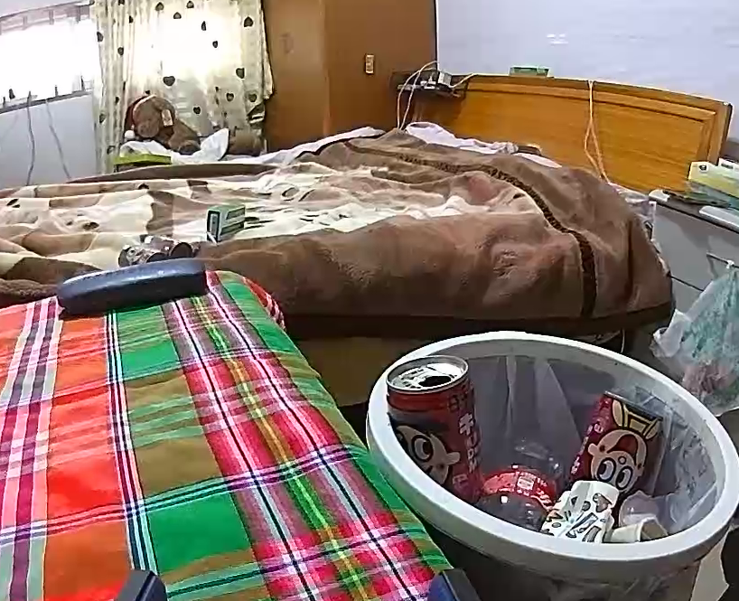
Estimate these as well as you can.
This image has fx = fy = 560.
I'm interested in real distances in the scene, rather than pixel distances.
### Q: distance between the spot at pixel x=249, y=98 and the spot at pixel x=240, y=322?
roughly 2598 millimeters

### Q: distance between the spot at pixel x=94, y=89 and the spot at pixel x=548, y=455?
roughly 2754 millimeters

### Q: distance between the spot at pixel x=338, y=248 and the spot at pixel x=503, y=448?
roughly 490 millimeters

